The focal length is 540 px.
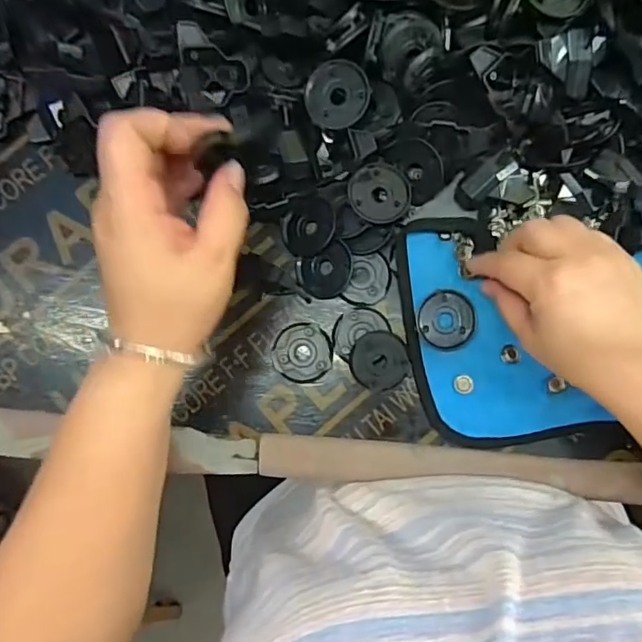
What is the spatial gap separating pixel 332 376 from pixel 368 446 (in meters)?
0.057

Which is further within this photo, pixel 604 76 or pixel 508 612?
pixel 604 76

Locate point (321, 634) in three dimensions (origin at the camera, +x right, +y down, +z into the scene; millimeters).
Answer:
(1, 143, 238)

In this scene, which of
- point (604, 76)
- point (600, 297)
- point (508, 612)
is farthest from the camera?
point (604, 76)

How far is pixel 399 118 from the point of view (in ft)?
1.224

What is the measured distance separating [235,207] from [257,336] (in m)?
0.128

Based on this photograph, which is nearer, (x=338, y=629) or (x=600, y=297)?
(x=338, y=629)

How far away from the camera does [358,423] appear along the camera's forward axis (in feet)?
1.271

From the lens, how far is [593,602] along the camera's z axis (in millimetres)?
228

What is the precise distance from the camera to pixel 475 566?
261 millimetres

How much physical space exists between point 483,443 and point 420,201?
17.8 cm

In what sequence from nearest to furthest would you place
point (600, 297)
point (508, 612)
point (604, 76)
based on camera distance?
point (508, 612), point (600, 297), point (604, 76)

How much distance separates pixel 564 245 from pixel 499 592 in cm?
19.6

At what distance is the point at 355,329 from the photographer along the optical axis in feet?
1.281

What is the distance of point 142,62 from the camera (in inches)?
15.34

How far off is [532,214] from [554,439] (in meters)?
0.163

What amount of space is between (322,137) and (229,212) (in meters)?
0.135

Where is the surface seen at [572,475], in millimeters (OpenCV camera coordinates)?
(181, 111, 362)

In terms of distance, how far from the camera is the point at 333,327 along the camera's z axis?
15.39 inches

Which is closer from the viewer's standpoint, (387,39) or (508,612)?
(508,612)

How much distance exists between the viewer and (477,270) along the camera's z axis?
35.0 cm

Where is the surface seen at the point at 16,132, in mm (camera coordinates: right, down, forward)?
(-206, -128, 414)

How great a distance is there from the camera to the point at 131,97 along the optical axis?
38.7cm
